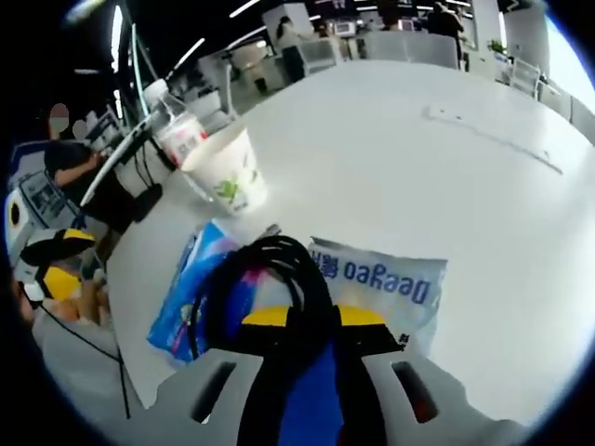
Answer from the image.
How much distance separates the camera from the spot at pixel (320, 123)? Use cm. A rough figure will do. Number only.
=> 30
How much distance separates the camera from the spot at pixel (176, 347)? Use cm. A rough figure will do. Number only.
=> 10
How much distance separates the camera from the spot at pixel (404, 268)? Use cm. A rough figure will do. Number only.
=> 10
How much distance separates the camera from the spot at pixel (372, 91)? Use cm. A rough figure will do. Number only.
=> 35
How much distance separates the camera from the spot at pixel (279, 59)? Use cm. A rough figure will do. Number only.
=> 267
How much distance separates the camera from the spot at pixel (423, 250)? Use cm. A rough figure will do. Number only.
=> 13
